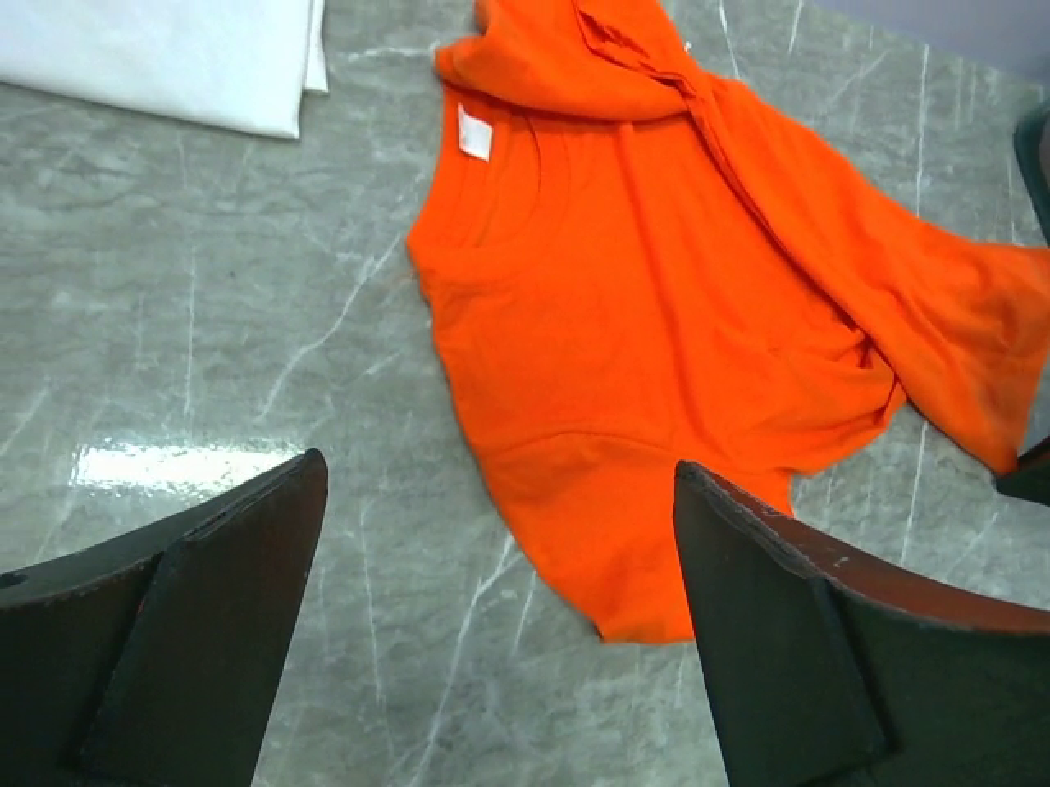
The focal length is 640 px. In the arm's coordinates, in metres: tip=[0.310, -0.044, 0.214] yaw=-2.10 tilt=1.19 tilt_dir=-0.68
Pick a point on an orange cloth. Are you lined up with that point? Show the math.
Orange cloth: at (665, 279)
Spot straight below the gripper: (375, 533)
Gap right in the picture ≈ 0.173 m
Gap up in the picture ≈ 0.170 m
Picture right, in the arm's axes = (cos(yaw), sin(yaw)) = (cos(-2.10), sin(-2.10)) = (-0.505, -0.863)
Picture up, in the arm's axes = (-sin(yaw), cos(yaw)) = (0.863, -0.505)
Move = gap right × picture right + gap up × picture up = 0.173 × (-0.505, -0.863) + 0.170 × (0.863, -0.505) = (0.059, -0.235) m
Goal = tip + move = (0.310, -0.044) + (0.059, -0.235) = (0.369, -0.279) m
Distance to move = √(0.059² + (-0.235)²) = 0.242 m
Lined up (within 0.02 m)? 0.242 ≥ 0.02, so no
